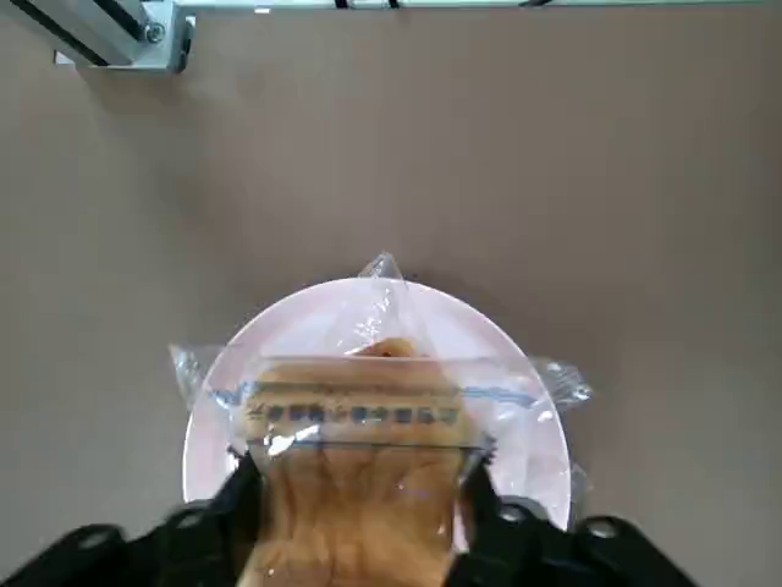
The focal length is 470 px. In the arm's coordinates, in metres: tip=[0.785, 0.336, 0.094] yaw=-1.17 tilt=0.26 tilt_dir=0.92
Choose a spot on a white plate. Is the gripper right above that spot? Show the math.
White plate: pixel (302, 317)
Spot straight below the gripper: (366, 461)
Offset right in the picture ≈ -0.047 m
Offset up in the picture ≈ 0.053 m
Picture right, in the arm's axes = (cos(yaw), sin(yaw)) = (cos(-1.17), sin(-1.17)) = (0.390, -0.921)
Picture up, in the arm's axes = (-sin(yaw), cos(yaw)) = (0.921, 0.390)
Move = offset right × picture right + offset up × picture up = -0.047 × (0.390, -0.921) + 0.053 × (0.921, 0.390) = (0.030, 0.064) m
Goal = tip + move = (0.785, 0.336) + (0.030, 0.064) = (0.815, 0.400) m
Length of the move = √(0.030² + 0.064²) = 0.071 m
Lined up (within 0.02 m)? 0.071 ≥ 0.02, so no
